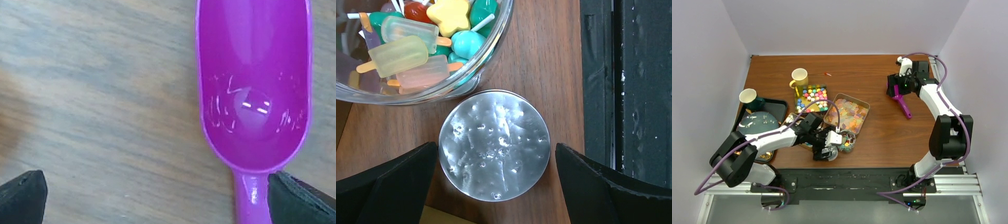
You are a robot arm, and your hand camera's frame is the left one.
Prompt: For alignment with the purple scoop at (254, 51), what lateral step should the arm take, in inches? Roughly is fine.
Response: 2 inches right

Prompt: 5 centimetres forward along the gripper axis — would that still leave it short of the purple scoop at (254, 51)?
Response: Yep

